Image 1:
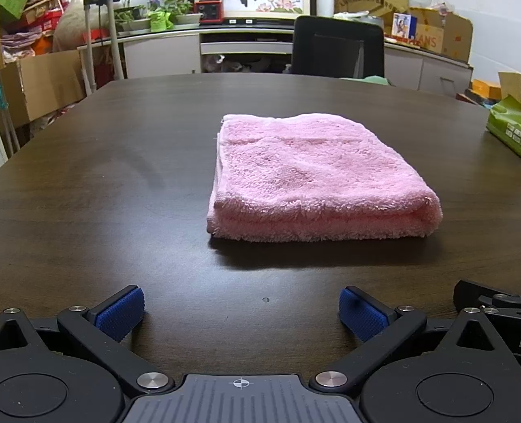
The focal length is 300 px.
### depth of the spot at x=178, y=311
about 5.7 inches

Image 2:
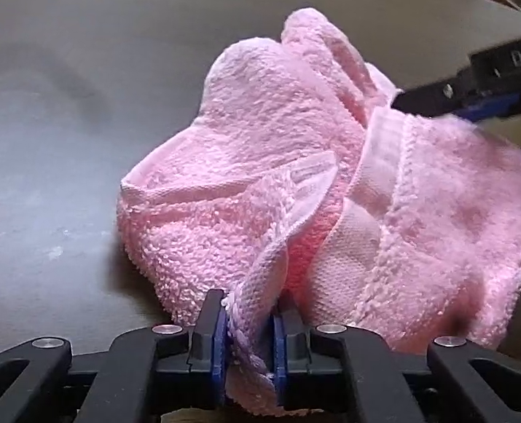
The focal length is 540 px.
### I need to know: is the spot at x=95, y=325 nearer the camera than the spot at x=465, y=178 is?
yes

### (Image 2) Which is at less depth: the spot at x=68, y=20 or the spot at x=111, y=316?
the spot at x=111, y=316

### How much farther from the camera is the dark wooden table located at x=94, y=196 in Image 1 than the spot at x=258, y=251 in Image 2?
2.7 inches

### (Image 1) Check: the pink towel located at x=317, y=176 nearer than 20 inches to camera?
yes

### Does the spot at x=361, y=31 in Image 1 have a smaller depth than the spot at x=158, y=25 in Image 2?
no

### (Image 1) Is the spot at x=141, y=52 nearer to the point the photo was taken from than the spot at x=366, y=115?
no

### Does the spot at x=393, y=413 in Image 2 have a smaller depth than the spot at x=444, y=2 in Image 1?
yes

